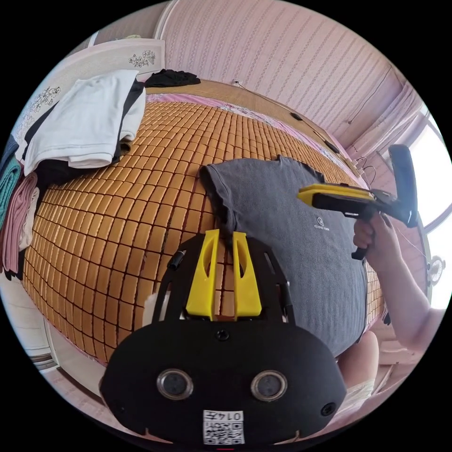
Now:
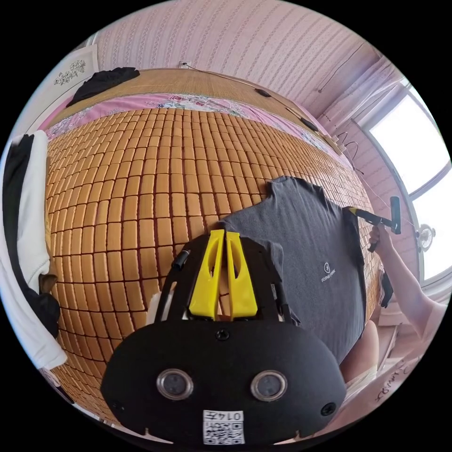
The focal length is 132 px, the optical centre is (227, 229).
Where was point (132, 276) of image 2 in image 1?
[186, 161]
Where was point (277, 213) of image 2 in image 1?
[281, 171]
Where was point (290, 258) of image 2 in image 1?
[287, 195]
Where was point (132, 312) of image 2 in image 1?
[176, 175]
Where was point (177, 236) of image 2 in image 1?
[218, 156]
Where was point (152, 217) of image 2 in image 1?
[207, 146]
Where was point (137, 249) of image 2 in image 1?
[194, 154]
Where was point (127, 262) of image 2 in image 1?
[186, 156]
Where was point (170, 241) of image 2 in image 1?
[213, 157]
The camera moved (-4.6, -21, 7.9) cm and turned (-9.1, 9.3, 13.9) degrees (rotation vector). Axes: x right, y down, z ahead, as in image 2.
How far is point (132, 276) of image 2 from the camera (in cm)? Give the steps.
In image 1: (186, 161)
Lens distortion: too large to triangulate
Estimated depth ≈ 13.3 cm
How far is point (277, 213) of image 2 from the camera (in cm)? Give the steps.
In image 1: (281, 171)
Lens distortion: too large to triangulate
Estimated depth ≈ 23.8 cm
